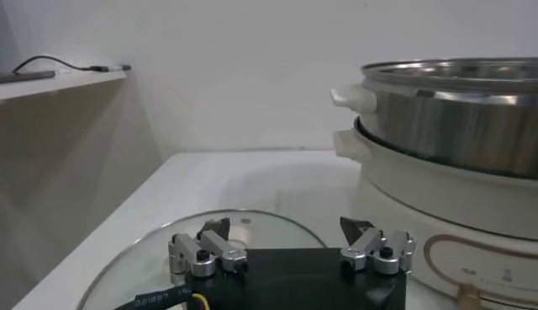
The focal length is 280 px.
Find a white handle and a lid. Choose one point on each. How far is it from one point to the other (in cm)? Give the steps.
White handle: pixel (354, 97), depth: about 30.7 cm
Lid: pixel (135, 275), depth: about 33.3 cm
Difference across the image: about 33.2 cm
Depth difference = 33.3 - 30.7 = 2.6 cm
Straight-line distance = sqrt(difference across the image^2 + depth difference^2) = sqrt(33.2^2 + 2.6^2) = 33.3 cm
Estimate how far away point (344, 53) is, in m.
0.620
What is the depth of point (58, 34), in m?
0.667
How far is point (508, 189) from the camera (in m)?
0.218
